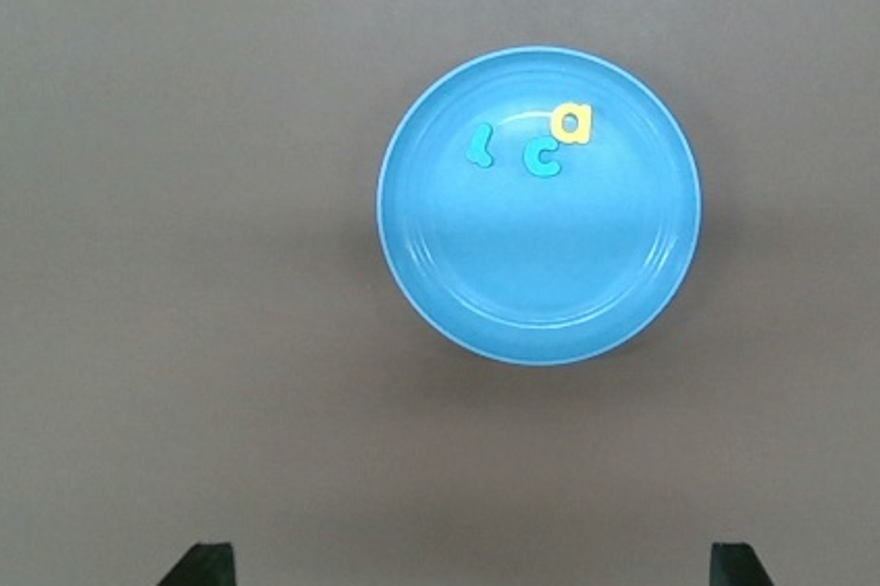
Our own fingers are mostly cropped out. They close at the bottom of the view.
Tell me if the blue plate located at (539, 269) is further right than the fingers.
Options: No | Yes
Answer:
Yes
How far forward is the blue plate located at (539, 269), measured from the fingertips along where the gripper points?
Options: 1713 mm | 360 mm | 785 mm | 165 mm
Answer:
360 mm
